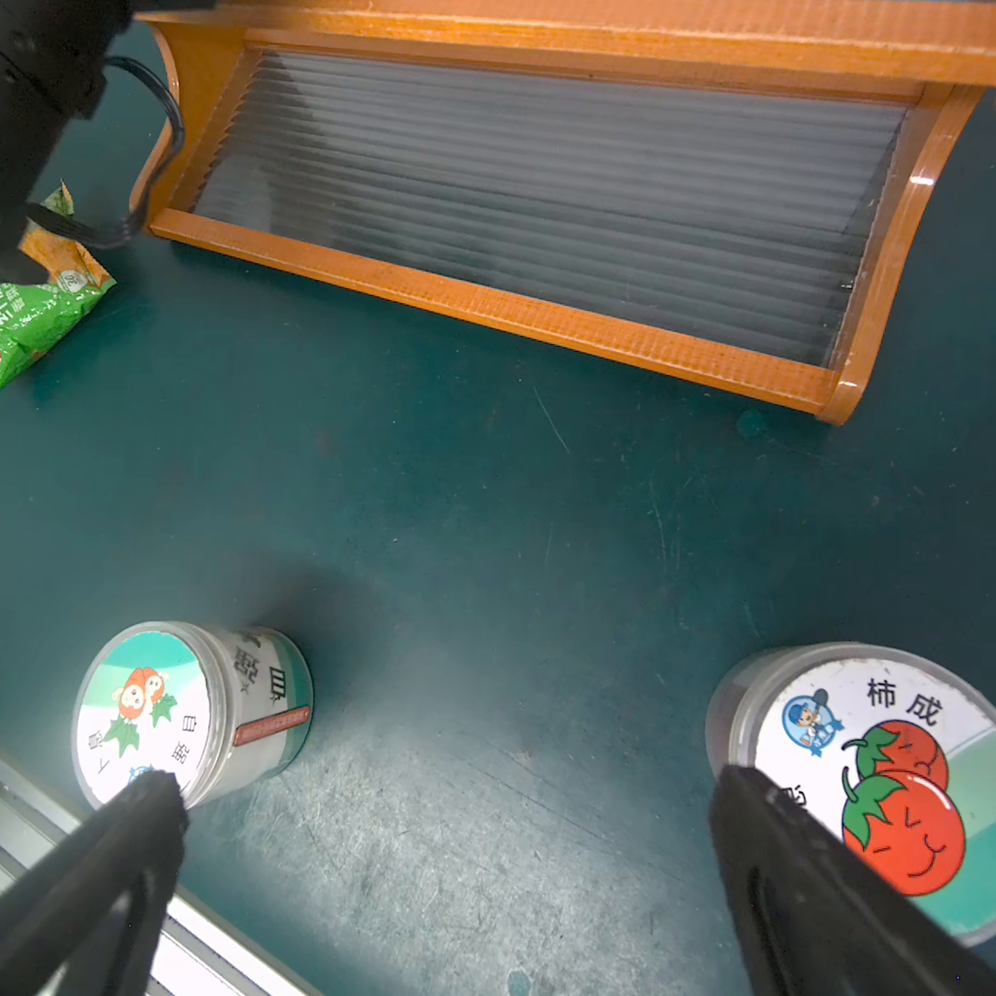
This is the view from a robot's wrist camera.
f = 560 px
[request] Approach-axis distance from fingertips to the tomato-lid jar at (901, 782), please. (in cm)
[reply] 6.0 cm
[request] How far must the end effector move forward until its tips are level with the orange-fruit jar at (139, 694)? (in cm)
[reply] 13.3 cm
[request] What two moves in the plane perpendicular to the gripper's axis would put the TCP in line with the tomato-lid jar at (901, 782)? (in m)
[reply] Right by 0.147 m and down by 0.072 m
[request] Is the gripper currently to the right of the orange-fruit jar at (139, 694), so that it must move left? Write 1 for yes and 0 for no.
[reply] 1
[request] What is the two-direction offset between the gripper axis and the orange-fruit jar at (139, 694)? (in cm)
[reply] Left by 14.4 cm and down by 11.3 cm
